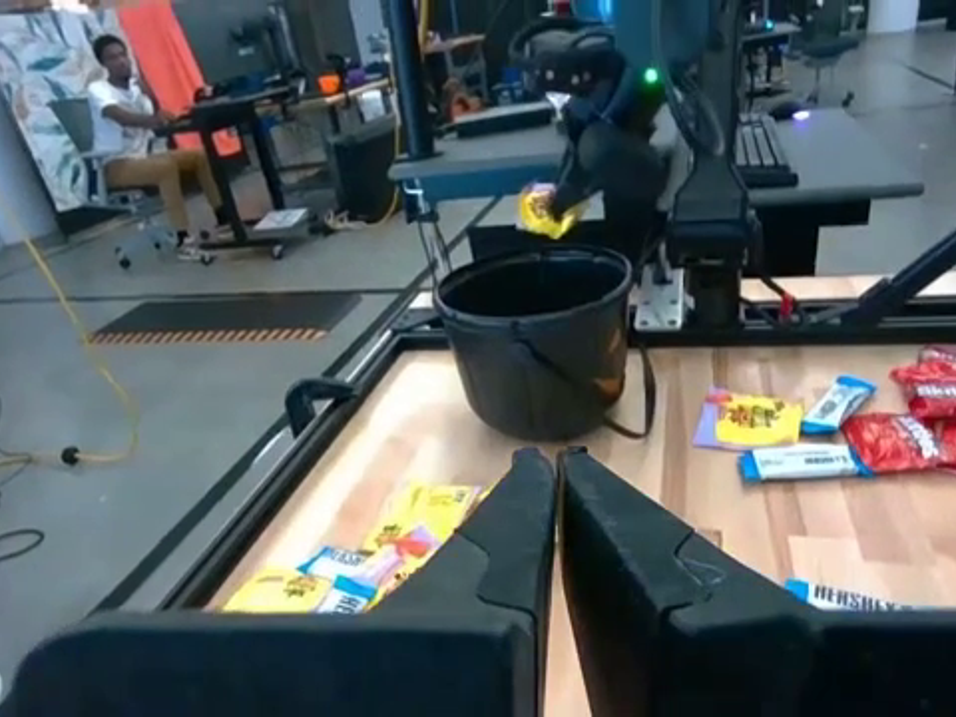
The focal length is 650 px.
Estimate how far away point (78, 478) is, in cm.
223.2
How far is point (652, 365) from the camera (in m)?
0.672
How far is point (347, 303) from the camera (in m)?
3.286
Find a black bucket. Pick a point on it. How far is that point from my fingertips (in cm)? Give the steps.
Where the fingertips would meet: at (555, 477), depth ≈ 11.0 cm
Black bucket: at (514, 361), depth ≈ 52.2 cm
Ahead = object depth − fingertip depth = 52.2 − 11.0 = 41.2 cm
Right of the fingertips ≈ 0.5 cm
Down from the fingertips ≈ -2.2 cm
Straight-line distance = √(ahead² + right² + down²) = √(41.2² + 0.5² + (-2.2)²) = 41.3 cm
